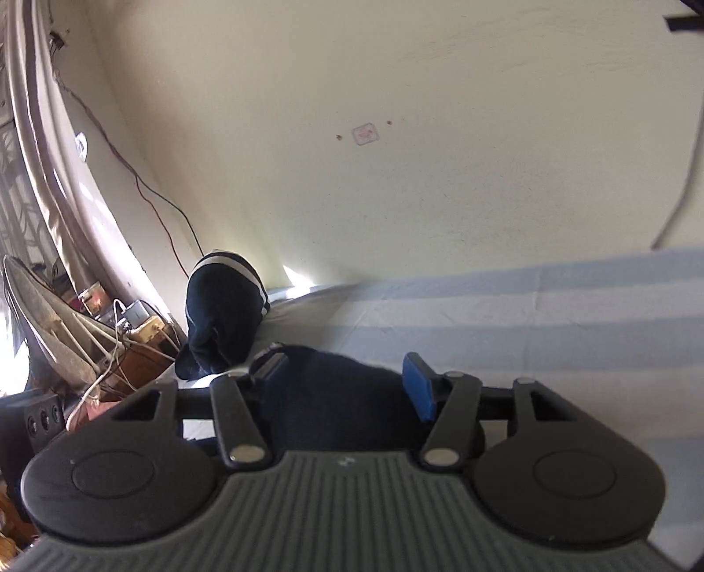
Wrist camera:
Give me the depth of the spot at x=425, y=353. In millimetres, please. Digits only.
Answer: 318
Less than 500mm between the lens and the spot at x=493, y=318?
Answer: Yes
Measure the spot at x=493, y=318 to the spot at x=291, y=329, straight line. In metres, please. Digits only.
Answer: 0.298
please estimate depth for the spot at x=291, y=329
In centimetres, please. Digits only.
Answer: 49.5
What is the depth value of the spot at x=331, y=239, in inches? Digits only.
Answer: 20.9
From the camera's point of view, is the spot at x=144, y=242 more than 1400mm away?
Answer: No
